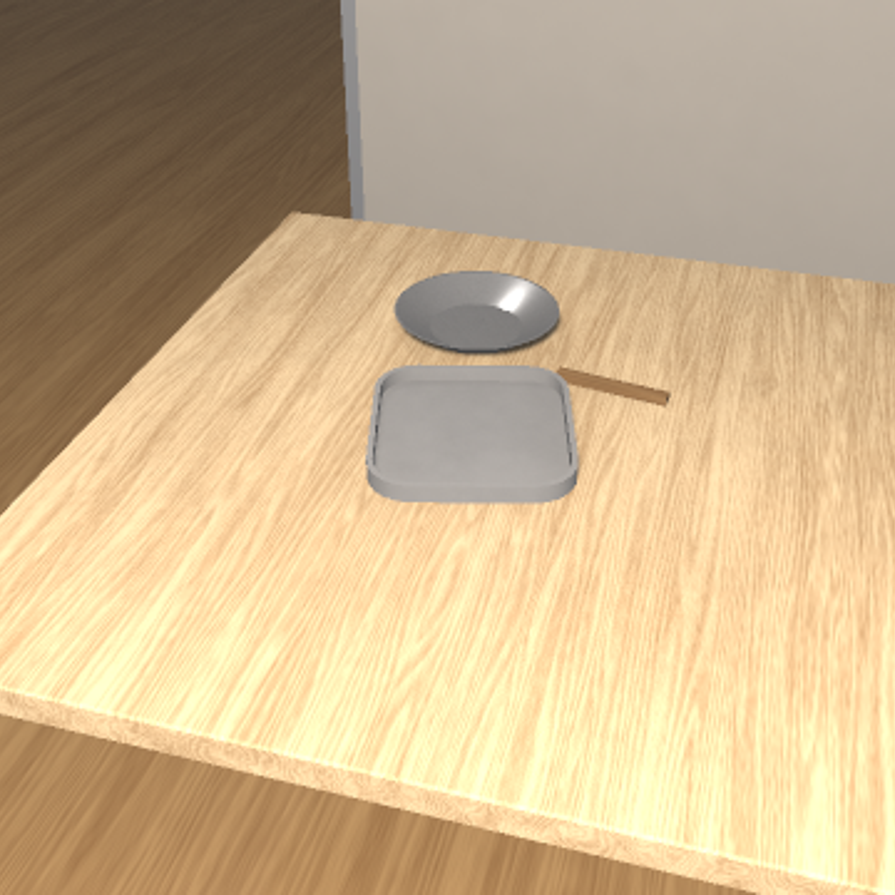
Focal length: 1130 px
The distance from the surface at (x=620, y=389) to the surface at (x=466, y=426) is 15.3 cm.
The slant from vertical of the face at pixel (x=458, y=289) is 58°.
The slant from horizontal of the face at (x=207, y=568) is 0°.
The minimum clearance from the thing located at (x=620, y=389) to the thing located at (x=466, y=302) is 3.8 cm.
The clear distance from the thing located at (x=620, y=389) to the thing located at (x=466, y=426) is 1.0 cm.
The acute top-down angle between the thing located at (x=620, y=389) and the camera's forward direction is 66°.
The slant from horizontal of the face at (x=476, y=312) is 3°.
